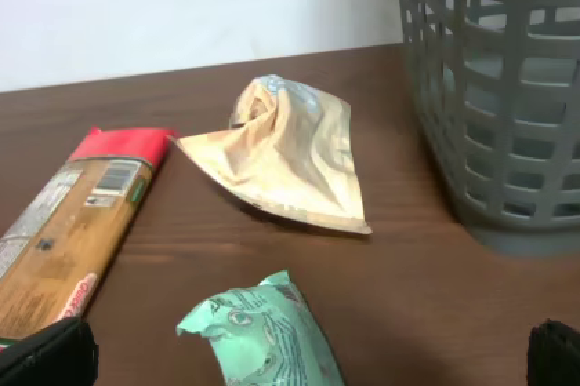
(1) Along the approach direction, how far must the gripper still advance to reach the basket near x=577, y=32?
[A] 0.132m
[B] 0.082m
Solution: [A]
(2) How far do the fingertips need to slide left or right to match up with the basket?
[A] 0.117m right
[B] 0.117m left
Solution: [A]
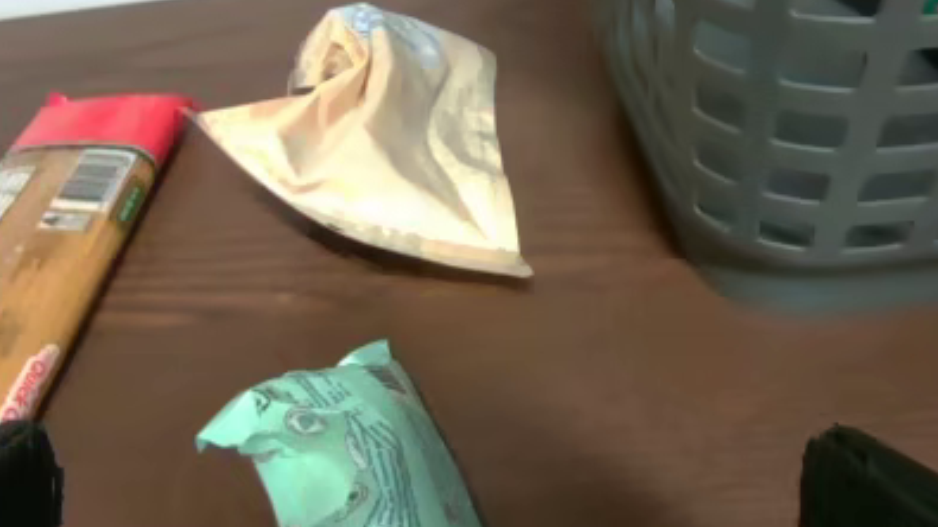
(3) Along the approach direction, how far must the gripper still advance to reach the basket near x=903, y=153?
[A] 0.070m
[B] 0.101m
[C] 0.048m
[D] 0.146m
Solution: [D]
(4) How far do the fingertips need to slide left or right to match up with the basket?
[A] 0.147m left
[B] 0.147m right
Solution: [B]
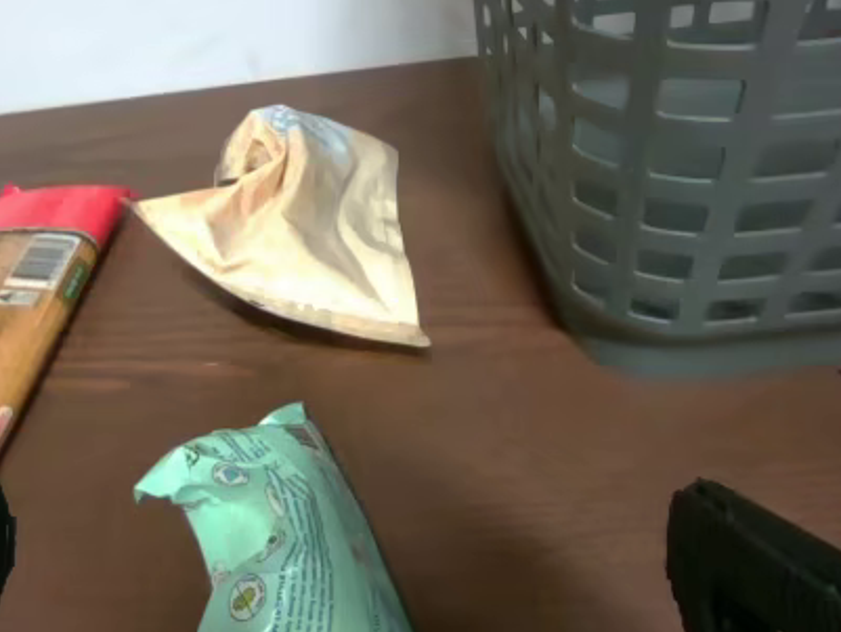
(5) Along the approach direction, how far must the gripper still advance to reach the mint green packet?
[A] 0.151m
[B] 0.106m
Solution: [B]
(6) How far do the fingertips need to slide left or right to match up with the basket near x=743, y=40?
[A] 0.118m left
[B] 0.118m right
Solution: [B]
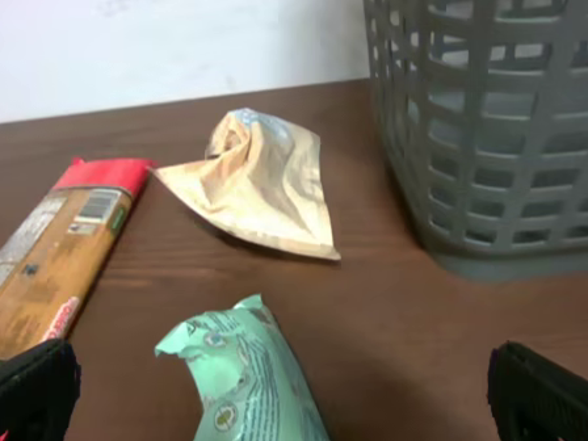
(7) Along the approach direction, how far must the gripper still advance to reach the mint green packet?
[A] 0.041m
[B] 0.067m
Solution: [B]
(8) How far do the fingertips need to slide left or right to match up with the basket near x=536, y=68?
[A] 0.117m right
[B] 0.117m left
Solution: [A]
